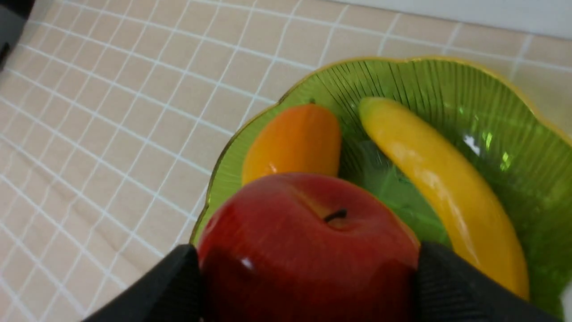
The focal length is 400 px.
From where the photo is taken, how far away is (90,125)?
409mm

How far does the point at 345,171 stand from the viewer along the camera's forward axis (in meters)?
0.298

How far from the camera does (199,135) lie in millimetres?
355

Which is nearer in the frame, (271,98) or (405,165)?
(405,165)

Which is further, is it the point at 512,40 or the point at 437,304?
the point at 512,40

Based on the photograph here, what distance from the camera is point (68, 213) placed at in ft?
1.214

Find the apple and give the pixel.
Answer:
[308,251]

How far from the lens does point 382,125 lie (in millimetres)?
268

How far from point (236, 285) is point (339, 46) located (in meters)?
0.276

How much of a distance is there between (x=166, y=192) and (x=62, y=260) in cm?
10.9

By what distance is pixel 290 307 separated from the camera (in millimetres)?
93

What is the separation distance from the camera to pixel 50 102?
448 millimetres

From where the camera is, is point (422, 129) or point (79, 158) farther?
point (79, 158)

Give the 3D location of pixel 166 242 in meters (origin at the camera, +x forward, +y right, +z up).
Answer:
(0.322, -0.094, -0.061)

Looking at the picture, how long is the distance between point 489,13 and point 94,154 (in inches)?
14.03

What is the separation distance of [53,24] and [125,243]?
333mm

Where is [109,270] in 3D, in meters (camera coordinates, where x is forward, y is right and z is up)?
(0.329, -0.142, -0.085)

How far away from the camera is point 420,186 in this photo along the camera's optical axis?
25.1 cm
